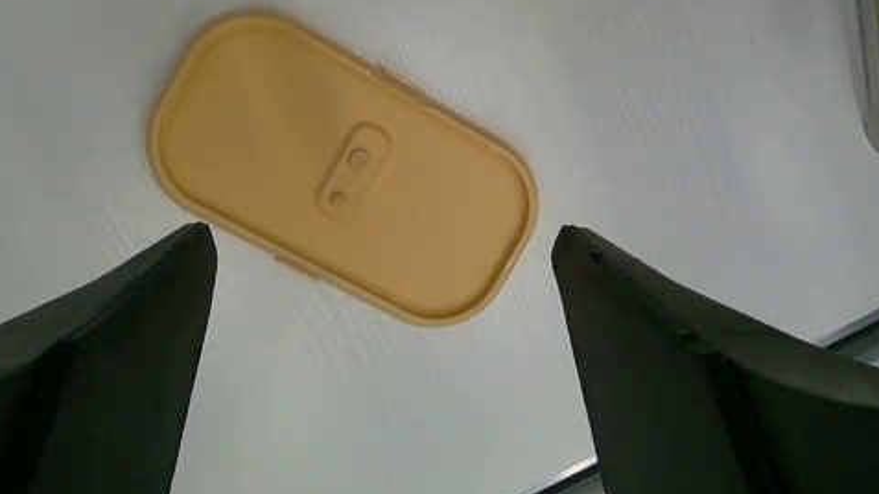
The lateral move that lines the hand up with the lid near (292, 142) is 4.8cm to the left.
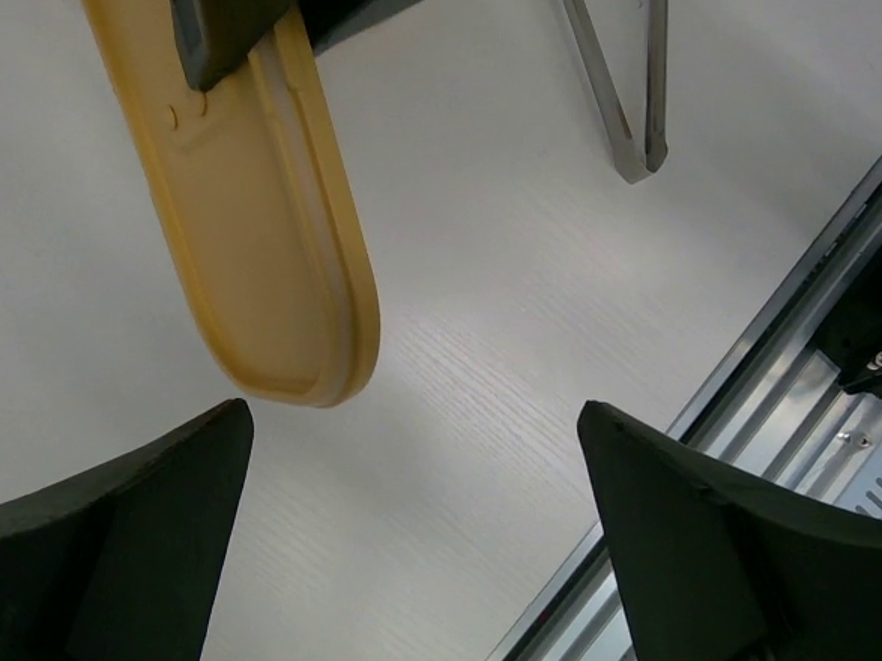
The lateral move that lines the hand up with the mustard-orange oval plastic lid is 4.9cm to the left.
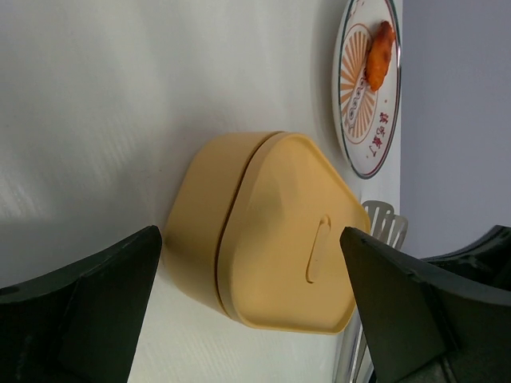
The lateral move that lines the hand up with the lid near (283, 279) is 1.6cm to the right.
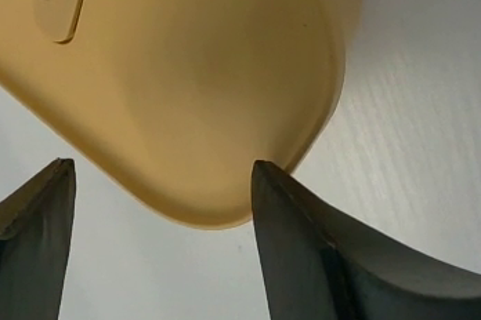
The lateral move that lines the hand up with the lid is 0.7cm to the left.
